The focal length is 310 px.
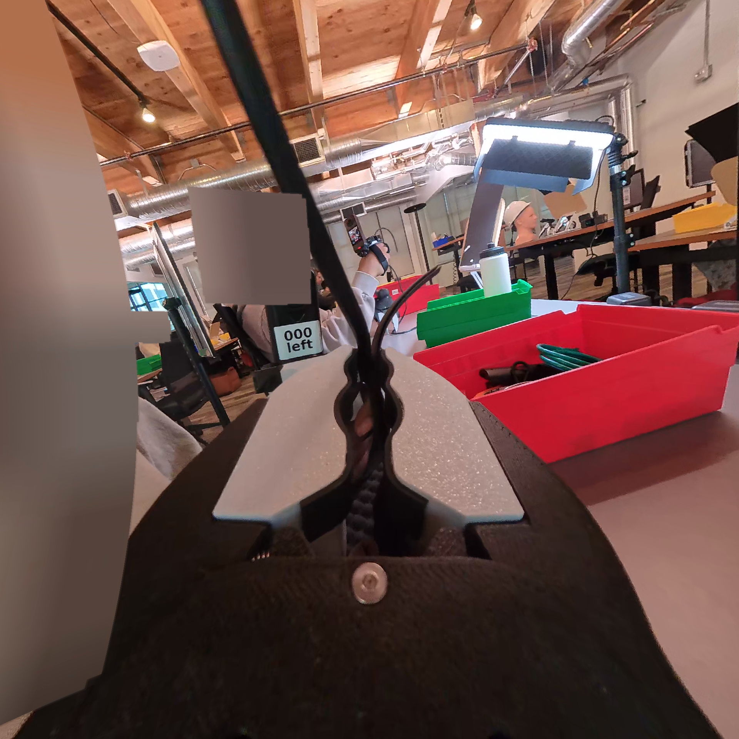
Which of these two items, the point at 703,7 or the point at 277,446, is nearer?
the point at 277,446

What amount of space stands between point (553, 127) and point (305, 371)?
0.89 meters

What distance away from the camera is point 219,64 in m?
3.25

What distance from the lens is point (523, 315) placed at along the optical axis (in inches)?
29.83

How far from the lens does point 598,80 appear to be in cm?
459.2

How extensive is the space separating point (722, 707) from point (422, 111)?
6.04 m

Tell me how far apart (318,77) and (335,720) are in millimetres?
4683

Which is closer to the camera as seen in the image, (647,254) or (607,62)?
(647,254)

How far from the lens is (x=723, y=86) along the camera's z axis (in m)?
3.41

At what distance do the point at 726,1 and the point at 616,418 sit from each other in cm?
597.0

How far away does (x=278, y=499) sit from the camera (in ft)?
0.22

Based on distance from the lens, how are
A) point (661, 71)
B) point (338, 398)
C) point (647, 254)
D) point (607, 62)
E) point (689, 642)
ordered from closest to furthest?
point (338, 398) < point (689, 642) < point (647, 254) < point (661, 71) < point (607, 62)

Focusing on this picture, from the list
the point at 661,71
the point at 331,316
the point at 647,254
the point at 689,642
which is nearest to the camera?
the point at 689,642

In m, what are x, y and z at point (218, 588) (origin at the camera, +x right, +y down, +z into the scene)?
(-0.024, 0.035, 0.049)

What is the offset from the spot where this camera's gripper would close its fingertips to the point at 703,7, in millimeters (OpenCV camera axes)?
(3669, -3973, 3262)

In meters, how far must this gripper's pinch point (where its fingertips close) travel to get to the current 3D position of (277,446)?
0.07

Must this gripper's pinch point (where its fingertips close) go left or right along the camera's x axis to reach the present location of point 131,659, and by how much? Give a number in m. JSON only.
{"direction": "left", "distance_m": 0.032}

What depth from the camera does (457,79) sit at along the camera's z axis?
14.448 feet

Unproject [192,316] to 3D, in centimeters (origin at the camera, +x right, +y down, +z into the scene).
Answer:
(-45.1, -13.4, 79.0)

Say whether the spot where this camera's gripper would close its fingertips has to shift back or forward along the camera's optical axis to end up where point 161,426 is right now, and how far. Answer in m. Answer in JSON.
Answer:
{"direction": "forward", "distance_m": 0.193}

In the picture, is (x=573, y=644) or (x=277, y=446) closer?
(x=573, y=644)

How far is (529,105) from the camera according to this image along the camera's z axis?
13.623ft

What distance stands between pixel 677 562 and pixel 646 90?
6.53 meters

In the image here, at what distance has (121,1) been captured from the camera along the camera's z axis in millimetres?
2130

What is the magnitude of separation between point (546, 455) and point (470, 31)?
5681mm

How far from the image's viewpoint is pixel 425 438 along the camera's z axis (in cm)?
8.2

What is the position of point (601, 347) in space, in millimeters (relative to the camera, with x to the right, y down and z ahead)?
(347, -33, 464)
